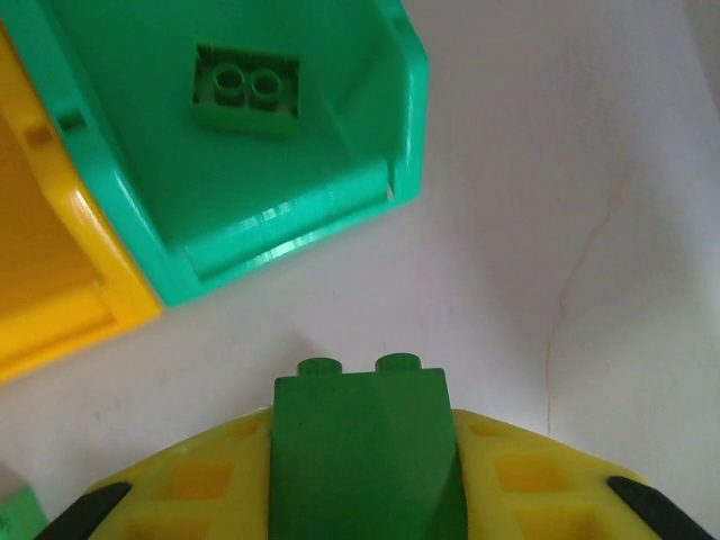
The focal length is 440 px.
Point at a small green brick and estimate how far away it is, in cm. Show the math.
Position in the image: (366, 460)
Edges: (271, 447), (456, 447)
Size in pixels = 456 - 271 = 185 px
True size ~ 3.1 cm
Distance from the camera = focal length * true size / size in pixels = 440 * 3.1 / 185 = 7.4 cm
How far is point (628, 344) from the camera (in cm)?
26.6
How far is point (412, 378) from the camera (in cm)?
8.5
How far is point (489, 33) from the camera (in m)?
0.261
